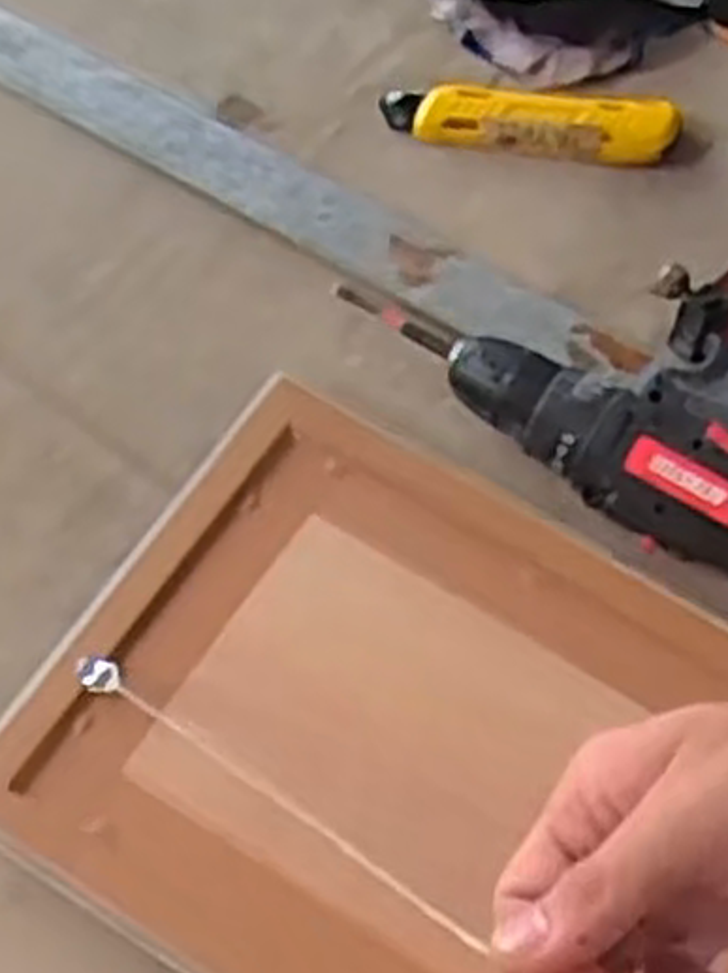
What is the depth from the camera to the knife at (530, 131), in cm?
73.3
